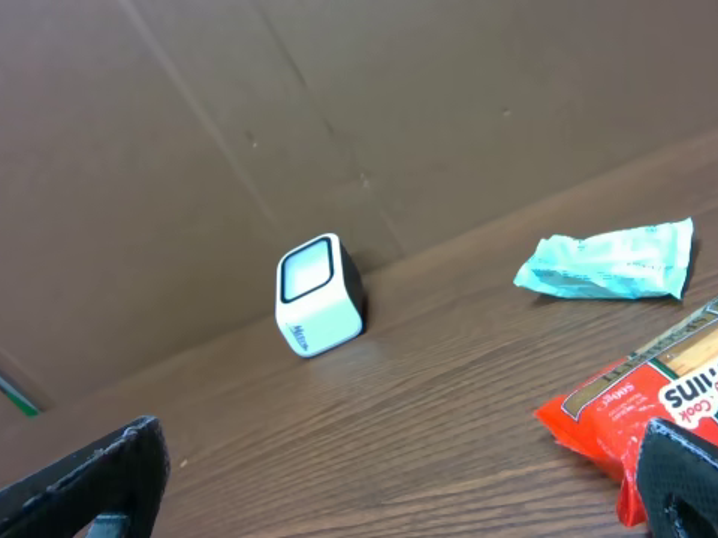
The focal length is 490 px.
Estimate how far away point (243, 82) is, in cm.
58.7
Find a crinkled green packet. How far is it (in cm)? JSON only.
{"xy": [626, 263], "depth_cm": 38.0}
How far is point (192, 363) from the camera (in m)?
0.730
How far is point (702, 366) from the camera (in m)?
0.254
